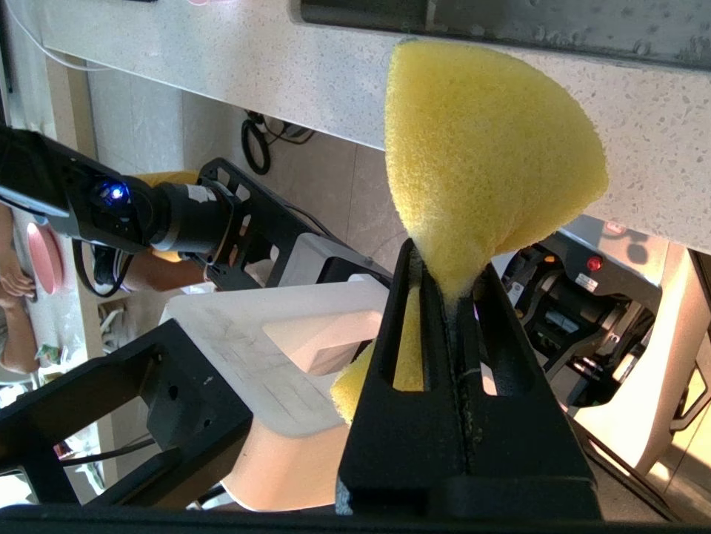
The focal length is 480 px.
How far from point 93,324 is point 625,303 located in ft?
4.405

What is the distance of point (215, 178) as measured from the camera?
2.195 ft

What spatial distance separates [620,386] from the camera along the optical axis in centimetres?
93.9

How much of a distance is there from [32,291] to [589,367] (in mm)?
1673

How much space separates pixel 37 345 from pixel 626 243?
75.17 inches

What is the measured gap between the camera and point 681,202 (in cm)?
27.9

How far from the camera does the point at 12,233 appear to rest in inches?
63.71

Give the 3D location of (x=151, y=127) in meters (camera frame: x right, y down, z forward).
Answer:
(-1.137, -0.781, 2.779)

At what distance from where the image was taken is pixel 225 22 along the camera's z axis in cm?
57.5

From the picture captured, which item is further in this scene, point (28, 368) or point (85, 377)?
point (28, 368)

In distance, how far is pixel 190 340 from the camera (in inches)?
11.54

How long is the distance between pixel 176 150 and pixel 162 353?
8.346 ft

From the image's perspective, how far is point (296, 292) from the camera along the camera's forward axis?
407 mm

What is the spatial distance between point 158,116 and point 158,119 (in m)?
0.020

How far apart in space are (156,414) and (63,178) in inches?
12.80

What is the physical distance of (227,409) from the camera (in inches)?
10.23

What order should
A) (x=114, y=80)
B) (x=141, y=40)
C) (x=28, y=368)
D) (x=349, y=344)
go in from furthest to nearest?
(x=114, y=80) → (x=28, y=368) → (x=141, y=40) → (x=349, y=344)

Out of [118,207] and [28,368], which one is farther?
[28,368]

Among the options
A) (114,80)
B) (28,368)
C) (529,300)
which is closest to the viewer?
(529,300)

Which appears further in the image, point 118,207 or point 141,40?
point 141,40

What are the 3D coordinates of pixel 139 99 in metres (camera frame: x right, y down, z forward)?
(-1.221, -0.956, 2.823)

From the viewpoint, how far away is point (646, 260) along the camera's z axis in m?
0.845

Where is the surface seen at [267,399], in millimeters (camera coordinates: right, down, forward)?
(-48, 73, 271)
